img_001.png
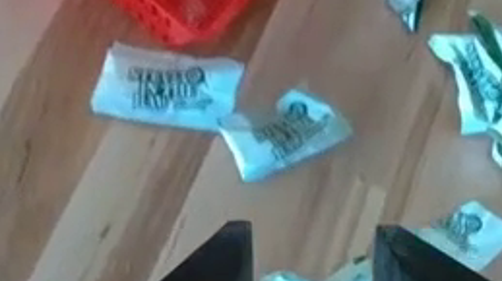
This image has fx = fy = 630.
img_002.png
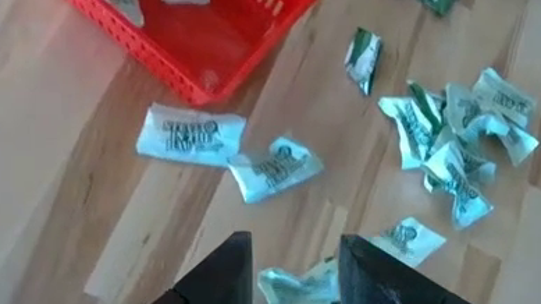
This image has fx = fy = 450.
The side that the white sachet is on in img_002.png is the left.
